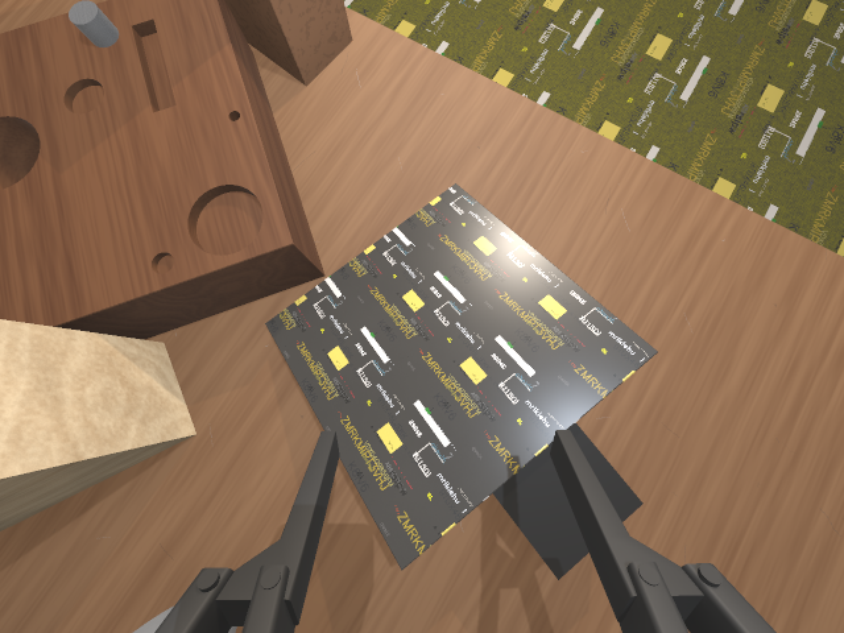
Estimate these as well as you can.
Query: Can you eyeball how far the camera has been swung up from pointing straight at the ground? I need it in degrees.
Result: Approximately 11 deg.
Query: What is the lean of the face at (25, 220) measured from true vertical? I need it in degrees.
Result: Approximately 90 deg.
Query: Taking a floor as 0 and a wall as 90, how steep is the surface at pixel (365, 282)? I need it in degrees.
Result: Approximately 17 deg.
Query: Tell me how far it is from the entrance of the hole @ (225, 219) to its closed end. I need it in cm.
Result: Approximately 0.8 cm.
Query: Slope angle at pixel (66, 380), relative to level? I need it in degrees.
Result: Approximately 90 deg.
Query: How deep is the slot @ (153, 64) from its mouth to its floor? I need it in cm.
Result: Approximately 0.8 cm.
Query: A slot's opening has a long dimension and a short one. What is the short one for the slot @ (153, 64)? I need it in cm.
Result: Approximately 1.5 cm.
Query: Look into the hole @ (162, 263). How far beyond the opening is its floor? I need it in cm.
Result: Approximately 0.5 cm.
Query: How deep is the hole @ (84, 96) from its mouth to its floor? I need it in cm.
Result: Approximately 0.5 cm.
